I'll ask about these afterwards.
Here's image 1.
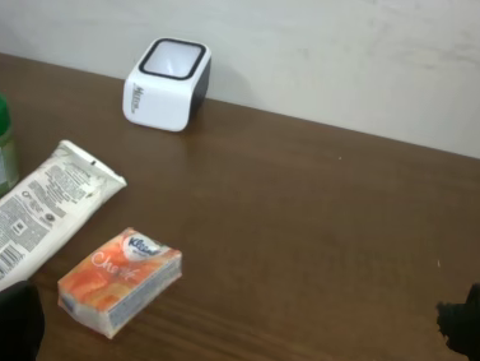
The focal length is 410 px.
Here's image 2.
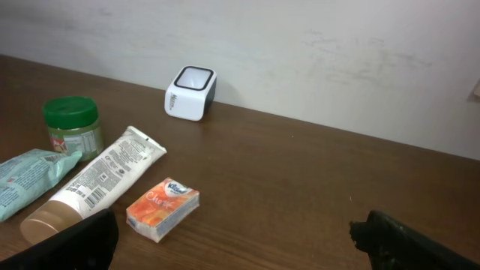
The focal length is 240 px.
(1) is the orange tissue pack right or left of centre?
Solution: Left.
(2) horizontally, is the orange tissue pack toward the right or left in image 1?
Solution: Left.
